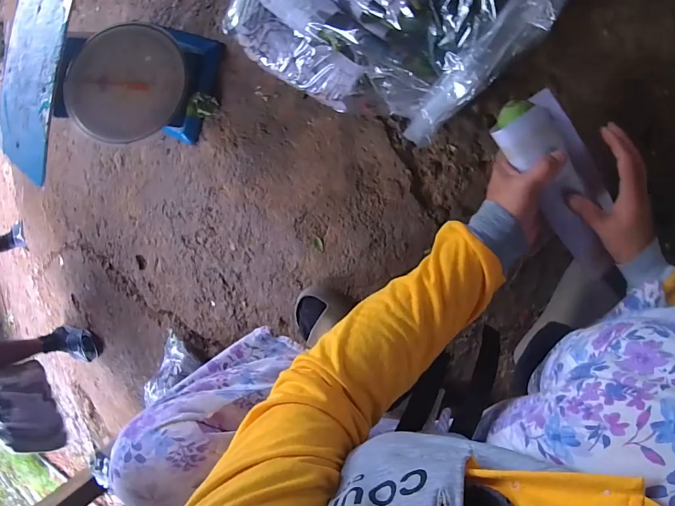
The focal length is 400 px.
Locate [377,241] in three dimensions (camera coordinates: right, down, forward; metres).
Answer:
(0.060, -0.018, 0.601)

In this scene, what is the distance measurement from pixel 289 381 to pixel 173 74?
0.529m

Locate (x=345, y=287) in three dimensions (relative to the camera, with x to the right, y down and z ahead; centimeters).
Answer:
(1.3, 5.7, 65.7)

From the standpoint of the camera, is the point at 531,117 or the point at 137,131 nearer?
the point at 531,117

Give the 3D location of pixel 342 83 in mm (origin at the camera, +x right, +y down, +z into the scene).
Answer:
(5, -190, 420)

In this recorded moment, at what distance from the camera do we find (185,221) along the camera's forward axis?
2.459ft

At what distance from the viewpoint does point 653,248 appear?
320mm

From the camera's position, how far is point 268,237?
68.3cm

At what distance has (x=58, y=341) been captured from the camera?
3.482 ft

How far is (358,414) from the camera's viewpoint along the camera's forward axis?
1.036ft

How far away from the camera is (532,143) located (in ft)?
1.179

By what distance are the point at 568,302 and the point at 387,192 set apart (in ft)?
0.973

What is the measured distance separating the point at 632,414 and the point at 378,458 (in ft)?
0.514

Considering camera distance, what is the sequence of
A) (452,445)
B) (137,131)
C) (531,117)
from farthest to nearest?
(137,131) → (531,117) → (452,445)

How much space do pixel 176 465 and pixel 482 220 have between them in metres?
0.377

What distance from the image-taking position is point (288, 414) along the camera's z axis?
0.922 ft

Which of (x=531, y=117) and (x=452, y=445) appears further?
(x=531, y=117)

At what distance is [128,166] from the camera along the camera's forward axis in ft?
2.545

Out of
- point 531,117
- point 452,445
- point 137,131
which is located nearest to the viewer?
point 452,445

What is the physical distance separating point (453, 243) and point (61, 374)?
1973mm

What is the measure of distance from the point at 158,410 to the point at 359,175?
412 mm

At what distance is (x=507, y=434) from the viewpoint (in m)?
0.289
